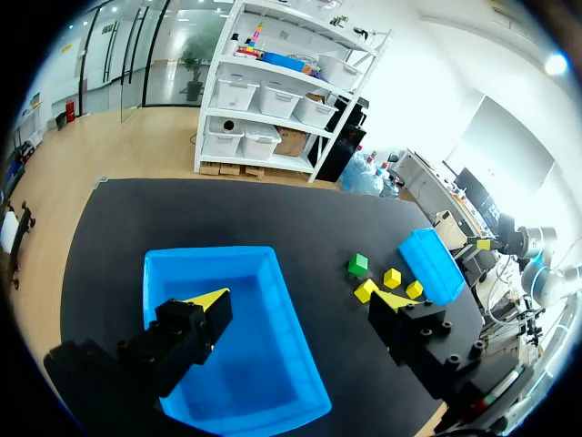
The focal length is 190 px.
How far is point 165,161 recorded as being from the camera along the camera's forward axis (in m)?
1.33

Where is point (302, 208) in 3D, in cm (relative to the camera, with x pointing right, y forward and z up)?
(0.6, 44.4, 3.1)

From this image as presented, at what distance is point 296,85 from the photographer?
57.35 inches

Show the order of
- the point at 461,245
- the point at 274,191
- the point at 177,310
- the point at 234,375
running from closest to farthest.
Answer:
the point at 177,310 < the point at 234,375 < the point at 274,191 < the point at 461,245

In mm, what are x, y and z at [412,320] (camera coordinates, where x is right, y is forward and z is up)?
(49, 65, -42)

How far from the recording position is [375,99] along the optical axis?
1.88 m

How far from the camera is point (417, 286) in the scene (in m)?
0.38

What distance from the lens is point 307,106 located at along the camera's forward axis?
1285 millimetres

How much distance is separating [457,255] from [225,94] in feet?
9.08

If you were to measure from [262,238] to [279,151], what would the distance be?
1.51m

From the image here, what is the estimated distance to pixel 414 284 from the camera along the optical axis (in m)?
0.38

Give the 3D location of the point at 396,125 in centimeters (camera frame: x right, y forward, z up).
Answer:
(136.4, 221.7, 137.9)

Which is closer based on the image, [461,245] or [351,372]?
[351,372]

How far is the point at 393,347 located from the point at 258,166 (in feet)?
5.38

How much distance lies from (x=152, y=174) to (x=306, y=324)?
1.62m

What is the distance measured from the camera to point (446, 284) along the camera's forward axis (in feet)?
1.52

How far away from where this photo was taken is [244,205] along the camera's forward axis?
37.7cm

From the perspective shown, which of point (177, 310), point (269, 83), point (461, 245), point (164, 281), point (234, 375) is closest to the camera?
point (177, 310)

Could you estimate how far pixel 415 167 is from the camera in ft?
9.38

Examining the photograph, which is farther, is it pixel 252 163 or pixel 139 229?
pixel 252 163

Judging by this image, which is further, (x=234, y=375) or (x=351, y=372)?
(x=351, y=372)

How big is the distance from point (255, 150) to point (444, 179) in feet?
8.11

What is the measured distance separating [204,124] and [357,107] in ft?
4.42
